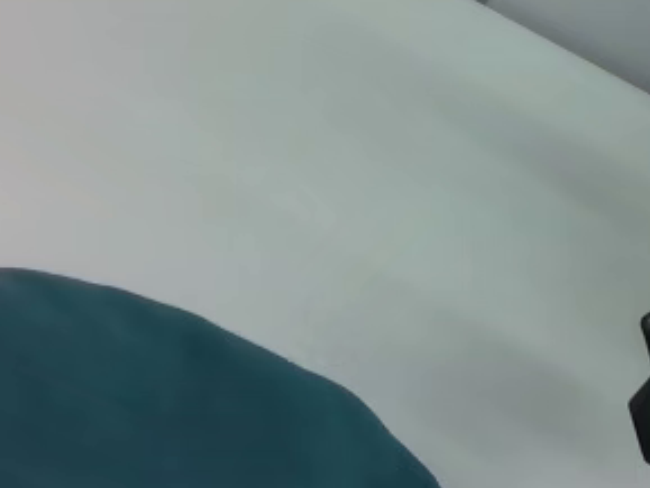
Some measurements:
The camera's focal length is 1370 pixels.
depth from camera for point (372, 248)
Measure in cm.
54.0 centimeters
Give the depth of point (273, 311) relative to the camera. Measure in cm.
48.5 centimeters
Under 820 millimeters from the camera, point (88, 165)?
yep
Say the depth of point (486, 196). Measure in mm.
607 millimeters
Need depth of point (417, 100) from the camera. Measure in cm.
65.7 centimeters
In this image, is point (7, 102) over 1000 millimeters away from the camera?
nope
